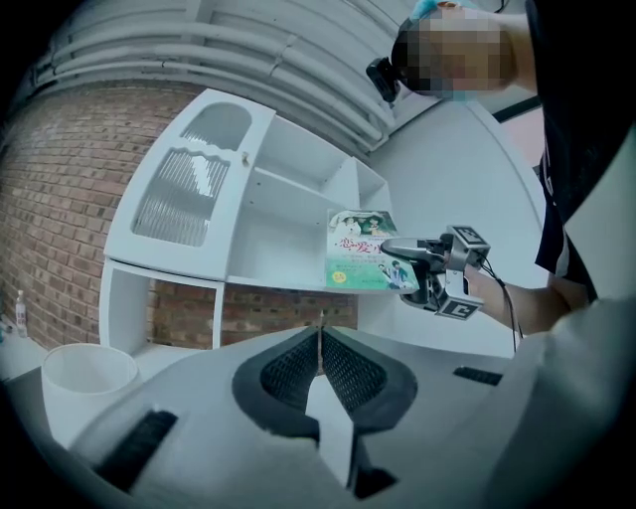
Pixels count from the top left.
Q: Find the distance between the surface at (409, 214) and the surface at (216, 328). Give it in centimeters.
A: Approximately 126.2 centimeters.
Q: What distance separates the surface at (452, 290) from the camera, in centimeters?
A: Looks like 16.1 centimeters.
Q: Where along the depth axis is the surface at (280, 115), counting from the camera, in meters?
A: 0.892 meters, roughly.
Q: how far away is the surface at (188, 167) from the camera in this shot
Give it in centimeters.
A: I'd estimate 27.5 centimeters.
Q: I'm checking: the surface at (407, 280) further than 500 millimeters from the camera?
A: no
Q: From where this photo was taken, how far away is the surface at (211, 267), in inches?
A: About 10.9 inches.
